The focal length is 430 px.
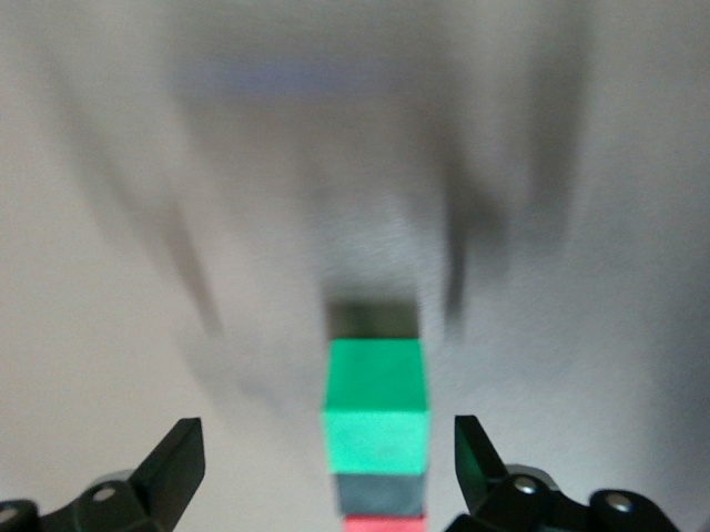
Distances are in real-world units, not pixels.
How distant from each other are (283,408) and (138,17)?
0.515 feet

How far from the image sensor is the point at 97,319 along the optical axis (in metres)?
0.170

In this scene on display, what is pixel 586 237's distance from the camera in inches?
5.65

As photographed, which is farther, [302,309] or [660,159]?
[302,309]

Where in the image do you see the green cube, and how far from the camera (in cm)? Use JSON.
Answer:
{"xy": [376, 409], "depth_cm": 13.8}

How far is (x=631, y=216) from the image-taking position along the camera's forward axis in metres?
0.139

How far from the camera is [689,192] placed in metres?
0.133

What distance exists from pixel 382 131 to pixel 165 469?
115 mm

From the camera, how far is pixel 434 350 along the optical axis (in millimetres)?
174

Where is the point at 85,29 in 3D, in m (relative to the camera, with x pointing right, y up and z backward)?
(-0.073, 0.064, -0.114)

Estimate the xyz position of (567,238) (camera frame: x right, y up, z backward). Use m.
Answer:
(0.071, 0.010, -0.144)

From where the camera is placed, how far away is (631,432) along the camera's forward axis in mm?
198

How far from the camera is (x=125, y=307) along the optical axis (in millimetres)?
166

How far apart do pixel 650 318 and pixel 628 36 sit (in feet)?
0.337

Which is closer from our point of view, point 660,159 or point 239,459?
point 660,159

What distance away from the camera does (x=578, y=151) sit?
128 millimetres

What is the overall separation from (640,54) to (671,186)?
0.143 feet

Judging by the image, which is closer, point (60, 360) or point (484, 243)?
point (484, 243)
